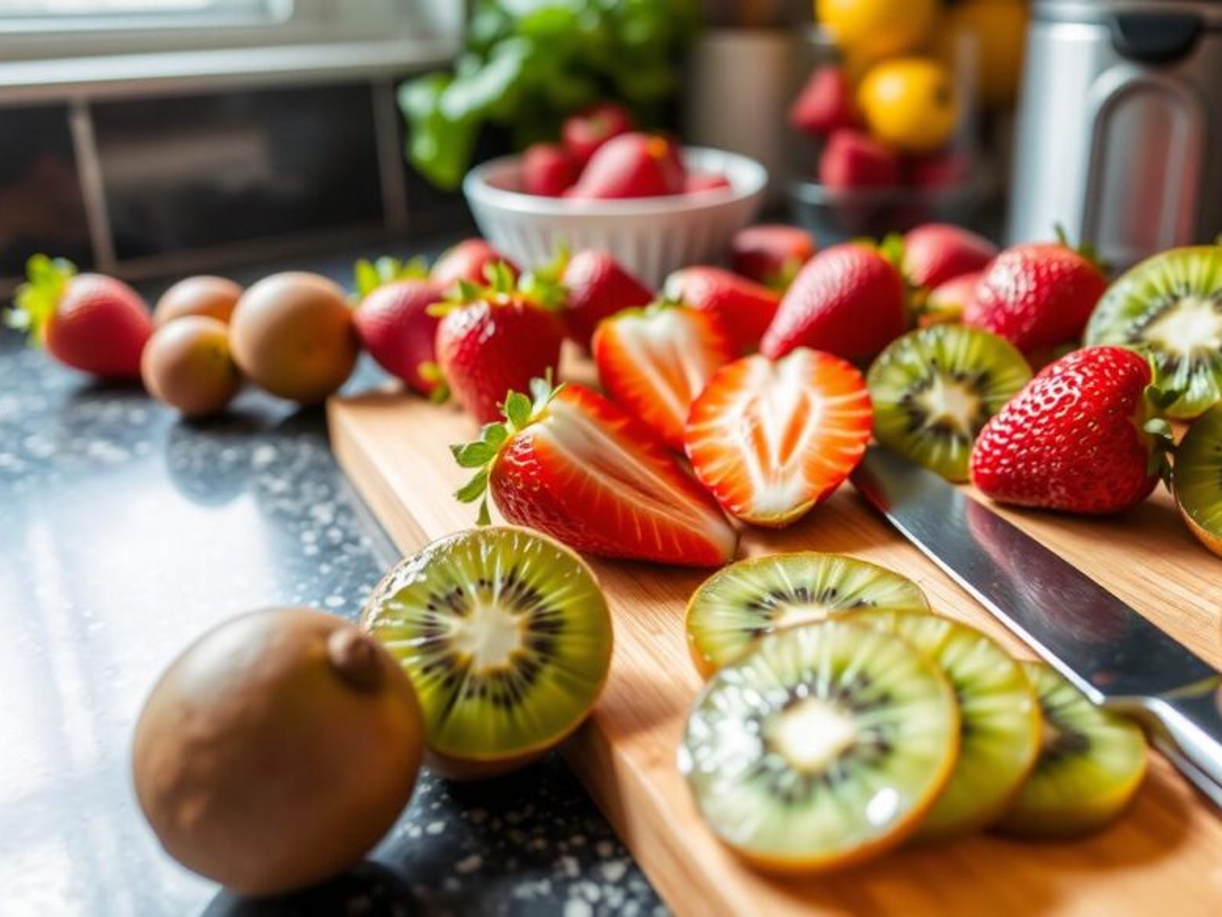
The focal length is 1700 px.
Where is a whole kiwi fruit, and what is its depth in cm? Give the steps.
Location: (276, 750)
Edges: (163, 844), (395, 660)
Size in the image = sqrt((395 - 163)^2 + (844 - 660)^2) = 296 px
Actual size: about 4.9 cm
Depth = focal length * actual size / size in the image = 1700 * 4.9 / 296 = 28.1 cm
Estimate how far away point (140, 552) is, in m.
0.426
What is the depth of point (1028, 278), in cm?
46.2
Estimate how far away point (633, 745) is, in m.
0.319
